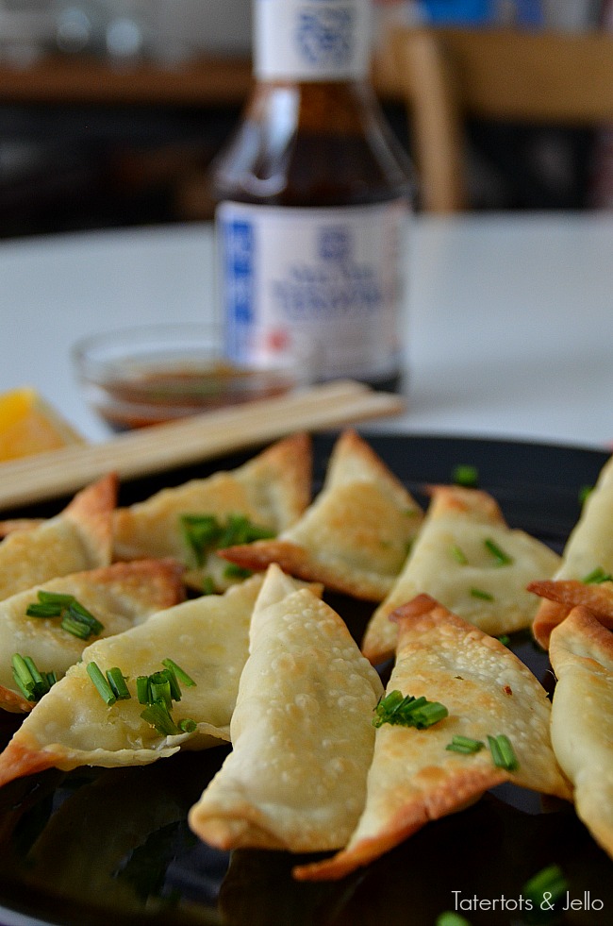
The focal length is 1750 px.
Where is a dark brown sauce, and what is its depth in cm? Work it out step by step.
Position in the image: (185, 394)
Opposite edges: (94, 405), (294, 378)
Size in the image = √((294 − 94)² + (405 − 378)²) = 202 px
True size ≈ 7.9 cm
Depth = focal length × true size ÷ size in the image = 1750 × 7.9 ÷ 202 = 68.4 cm
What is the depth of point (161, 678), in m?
0.466
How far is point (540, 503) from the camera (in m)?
0.591
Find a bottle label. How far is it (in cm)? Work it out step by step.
Position in the image: (313, 284)
Opposite edges: (221, 256), (400, 312)
Size in the image = √((400 − 221)² + (312 − 256)²) = 188 px
True size ≈ 7.7 cm
Depth = focal length × true size ÷ size in the image = 1750 × 7.7 ÷ 188 = 71.7 cm
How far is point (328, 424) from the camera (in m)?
0.651
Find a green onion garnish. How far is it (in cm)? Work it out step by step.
Position in the image: (219, 533)
Opposite edges: (183, 535), (273, 530)
Size in the image = √((273 − 183)² + (535 − 530)²) = 90 px
True size ≈ 2.9 cm
Depth = focal length × true size ÷ size in the image = 1750 × 2.9 ÷ 90 = 56.4 cm
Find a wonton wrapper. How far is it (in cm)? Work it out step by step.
Position in the image: (293, 732)
Opposite edges: (273, 846), (316, 599)
Size in the image = √((316 − 273)² + (846 − 599)²) = 251 px
True size ≈ 6.3 cm
Depth = focal length × true size ÷ size in the image = 1750 × 6.3 ÷ 251 = 43.9 cm
